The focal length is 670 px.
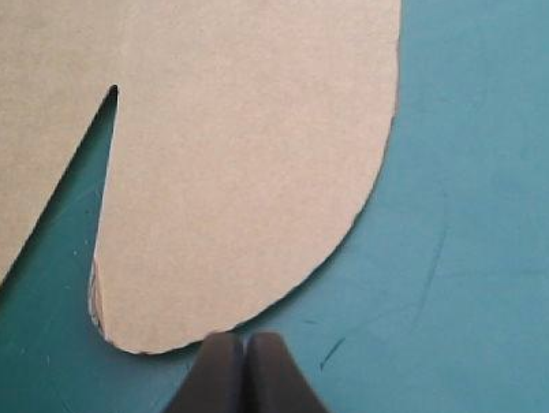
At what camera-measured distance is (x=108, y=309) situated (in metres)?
0.208

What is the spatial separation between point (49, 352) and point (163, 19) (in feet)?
0.401

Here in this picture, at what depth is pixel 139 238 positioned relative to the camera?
215 millimetres

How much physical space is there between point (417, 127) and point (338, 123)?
0.027m

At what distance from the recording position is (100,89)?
234 millimetres

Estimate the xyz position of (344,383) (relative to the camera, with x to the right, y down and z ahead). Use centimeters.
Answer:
(2.1, 5.3, 20.3)

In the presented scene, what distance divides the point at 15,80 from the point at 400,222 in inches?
5.63

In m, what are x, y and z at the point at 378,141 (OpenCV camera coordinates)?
(0.035, -0.022, 0.227)

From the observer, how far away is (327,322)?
20.9 cm

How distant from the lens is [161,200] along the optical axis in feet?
0.720

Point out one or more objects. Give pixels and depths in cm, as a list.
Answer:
- rounded ear [250, 181]: 22.1 cm

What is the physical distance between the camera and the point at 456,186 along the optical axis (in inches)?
8.78

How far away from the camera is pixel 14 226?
217mm

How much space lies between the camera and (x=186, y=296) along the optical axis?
20.9 cm

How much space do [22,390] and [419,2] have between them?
0.188 meters
